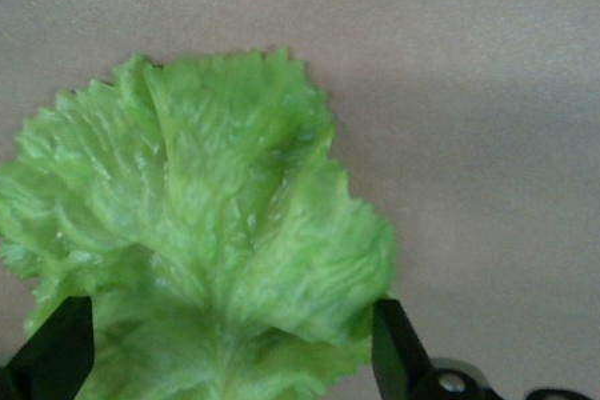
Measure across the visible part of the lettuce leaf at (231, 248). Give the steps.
Real span ≈ 11.5 cm
Opposite edges: (0, 257), (393, 243)
Apparent span = √((393 - 0)² + (257 - 243)²) = 393 px
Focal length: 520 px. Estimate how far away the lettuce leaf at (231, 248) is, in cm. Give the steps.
Distance = focal length · real span / apparent span = 520 · 11.5 / 393 = 15.2 cm
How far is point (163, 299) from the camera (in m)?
0.147
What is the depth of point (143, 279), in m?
0.148
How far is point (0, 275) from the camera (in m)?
0.163
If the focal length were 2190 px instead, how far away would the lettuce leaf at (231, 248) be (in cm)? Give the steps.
Distance = focal length · real span / apparent span = 2190 · 11.5 / 393 = 64.1 cm
